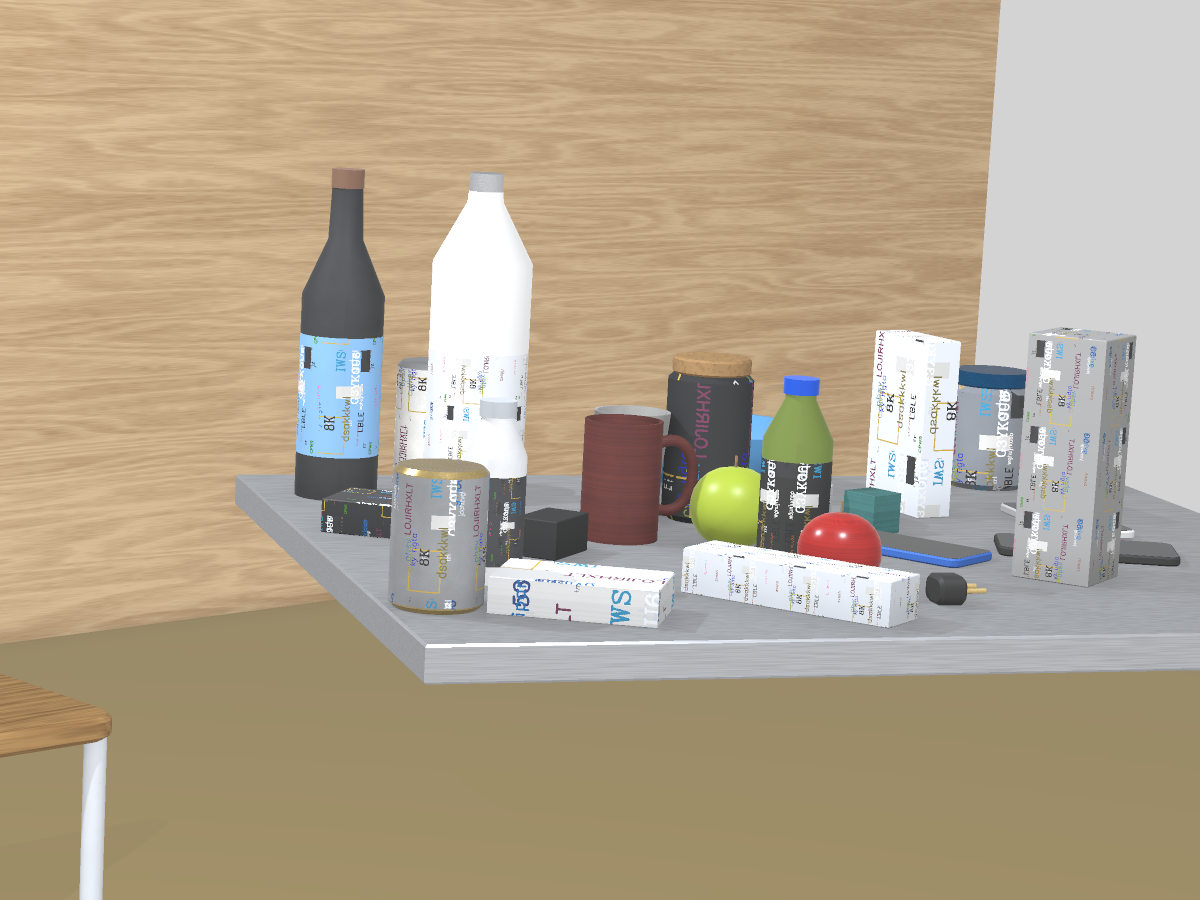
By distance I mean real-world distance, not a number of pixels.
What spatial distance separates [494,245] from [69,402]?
365.1 centimetres

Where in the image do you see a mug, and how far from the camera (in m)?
(628, 477), 2.671 m

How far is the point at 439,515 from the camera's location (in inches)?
91.87

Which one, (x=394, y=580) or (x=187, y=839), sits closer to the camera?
(x=394, y=580)

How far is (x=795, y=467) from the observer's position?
8.333 ft

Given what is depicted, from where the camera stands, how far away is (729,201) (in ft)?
24.501

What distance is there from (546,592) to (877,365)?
2.282ft

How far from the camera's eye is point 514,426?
2.471m

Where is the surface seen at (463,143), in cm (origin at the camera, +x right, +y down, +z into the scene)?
(-30.2, -67.8, 683.9)

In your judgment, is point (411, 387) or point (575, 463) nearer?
point (411, 387)

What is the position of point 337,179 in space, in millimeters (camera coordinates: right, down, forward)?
(-238, -245, 2802)

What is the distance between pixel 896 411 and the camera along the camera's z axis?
9.583 ft

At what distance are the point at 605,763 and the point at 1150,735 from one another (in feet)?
3.702

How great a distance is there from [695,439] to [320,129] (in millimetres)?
3880

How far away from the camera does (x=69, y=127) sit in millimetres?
6103

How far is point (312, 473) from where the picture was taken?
2822mm

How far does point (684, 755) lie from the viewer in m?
5.566

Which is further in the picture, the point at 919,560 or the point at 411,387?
the point at 411,387
